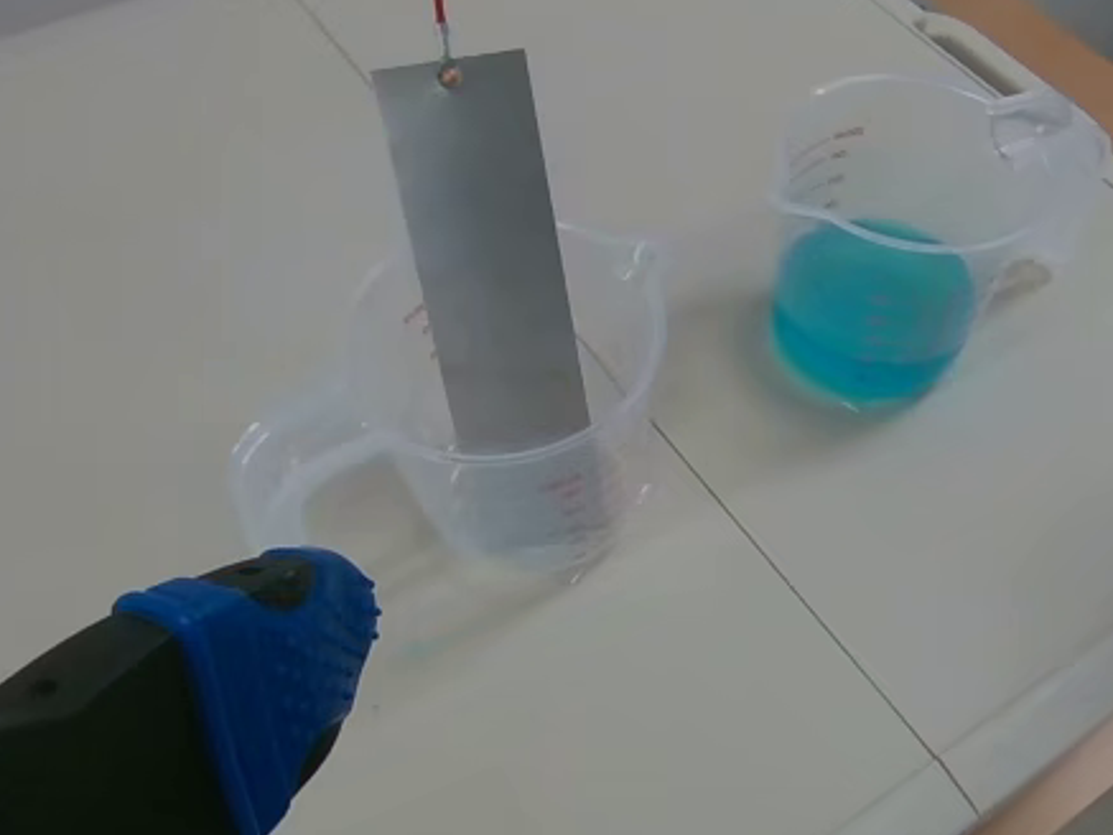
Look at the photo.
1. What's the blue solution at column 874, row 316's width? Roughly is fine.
Probably around 0.07 meters.
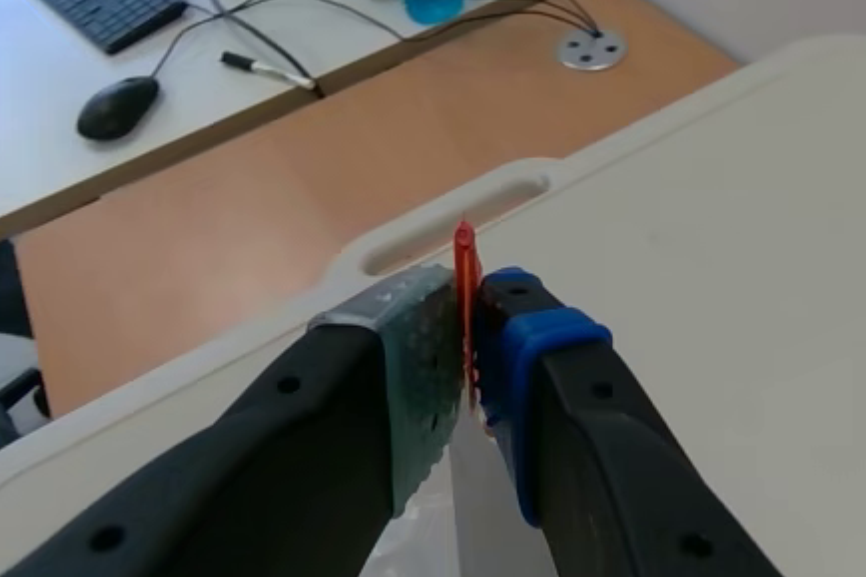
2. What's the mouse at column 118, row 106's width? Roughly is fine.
Probably around 0.05 meters.
